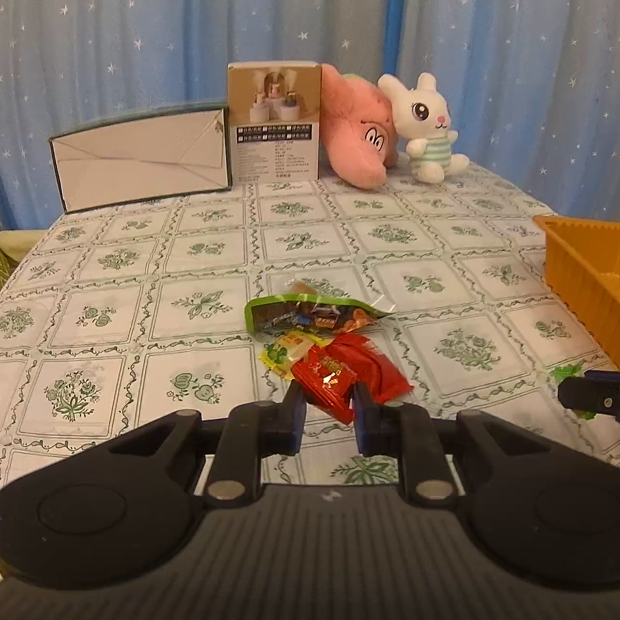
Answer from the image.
**Question:** Starting from the centre of the picture, which direction leads away from the white rabbit, right or left?
**Answer:** Left.

**Question:** Which way, left or right in the camera view, would the white rabbit need to slide to close the horizontal gap with the small red packet at (328, 381)?
**Answer:** Left.

**Question:** With pixel rows counted downward from the top edge, which has the larger row number, the white rabbit or the small red packet at (328, 381)?
**Answer:** The small red packet.

**Question:** With depth measured from the camera, does `depth(the white rabbit) < depth(the green pouch)` hold?
**Answer:** No.

